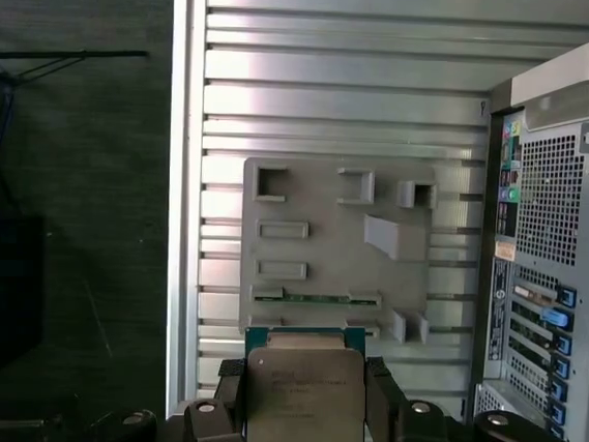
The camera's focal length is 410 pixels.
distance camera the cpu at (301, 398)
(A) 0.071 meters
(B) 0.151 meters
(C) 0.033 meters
(B) 0.151 meters
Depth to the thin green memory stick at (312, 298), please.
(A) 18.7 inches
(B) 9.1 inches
(A) 18.7 inches
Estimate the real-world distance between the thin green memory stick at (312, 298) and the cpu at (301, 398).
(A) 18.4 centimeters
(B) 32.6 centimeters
(B) 32.6 centimeters
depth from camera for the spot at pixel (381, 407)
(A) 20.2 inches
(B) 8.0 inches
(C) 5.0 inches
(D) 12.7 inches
(C) 5.0 inches
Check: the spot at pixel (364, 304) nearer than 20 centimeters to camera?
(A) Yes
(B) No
(B) No
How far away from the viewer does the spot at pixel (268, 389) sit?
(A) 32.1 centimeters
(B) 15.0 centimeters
(B) 15.0 centimeters
